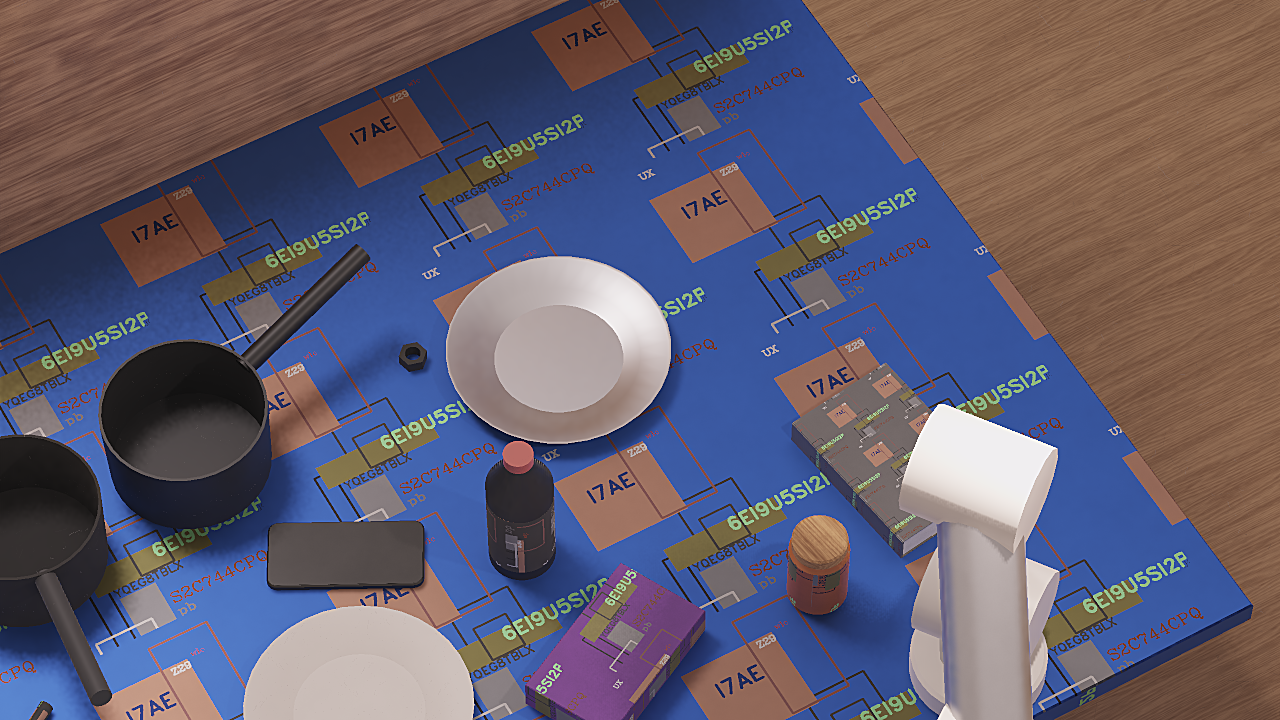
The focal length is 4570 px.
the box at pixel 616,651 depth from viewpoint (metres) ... 4.48
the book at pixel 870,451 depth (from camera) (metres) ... 4.62
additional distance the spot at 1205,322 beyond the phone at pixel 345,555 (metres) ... 0.95
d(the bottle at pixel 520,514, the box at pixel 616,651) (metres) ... 0.17
